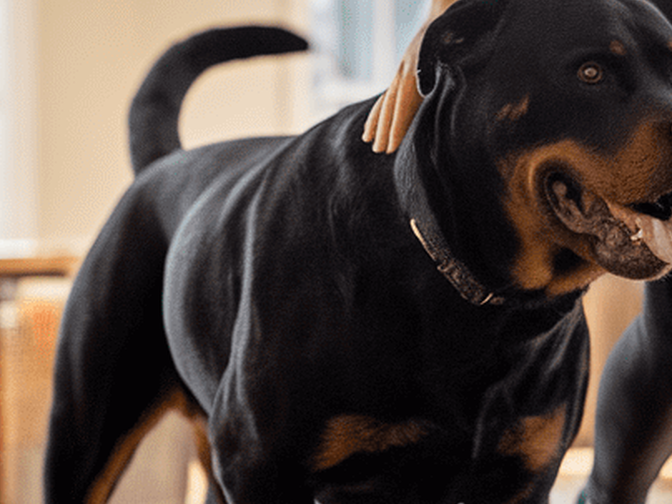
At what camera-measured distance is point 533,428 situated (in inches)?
66.5

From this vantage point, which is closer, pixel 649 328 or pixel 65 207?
pixel 649 328

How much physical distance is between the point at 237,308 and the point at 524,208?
0.38 m

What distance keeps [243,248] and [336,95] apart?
484 centimetres

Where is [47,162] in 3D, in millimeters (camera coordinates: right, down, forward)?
(-904, -280, 6404)

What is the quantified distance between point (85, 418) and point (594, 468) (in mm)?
554

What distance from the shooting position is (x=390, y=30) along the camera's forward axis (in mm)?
6657

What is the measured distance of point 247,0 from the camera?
255 inches

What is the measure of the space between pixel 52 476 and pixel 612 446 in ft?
1.96

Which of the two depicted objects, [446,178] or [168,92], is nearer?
[446,178]

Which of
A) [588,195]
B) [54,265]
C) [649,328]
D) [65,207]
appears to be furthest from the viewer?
[65,207]

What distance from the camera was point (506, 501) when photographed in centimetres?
172

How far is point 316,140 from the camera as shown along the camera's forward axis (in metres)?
1.79

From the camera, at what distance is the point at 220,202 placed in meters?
1.94

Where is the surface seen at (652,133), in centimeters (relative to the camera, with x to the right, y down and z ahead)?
(24, -9, 147)

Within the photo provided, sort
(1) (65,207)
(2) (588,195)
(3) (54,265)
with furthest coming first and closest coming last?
1. (1) (65,207)
2. (3) (54,265)
3. (2) (588,195)

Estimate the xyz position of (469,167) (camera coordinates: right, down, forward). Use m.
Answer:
(0.11, -0.07, 1.57)

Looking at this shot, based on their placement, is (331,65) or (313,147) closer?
(313,147)

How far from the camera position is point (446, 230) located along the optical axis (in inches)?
62.3

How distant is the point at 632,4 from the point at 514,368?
0.32 m

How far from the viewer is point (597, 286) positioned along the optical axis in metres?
5.76

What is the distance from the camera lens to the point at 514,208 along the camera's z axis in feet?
5.08

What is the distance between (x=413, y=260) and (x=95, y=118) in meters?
4.90
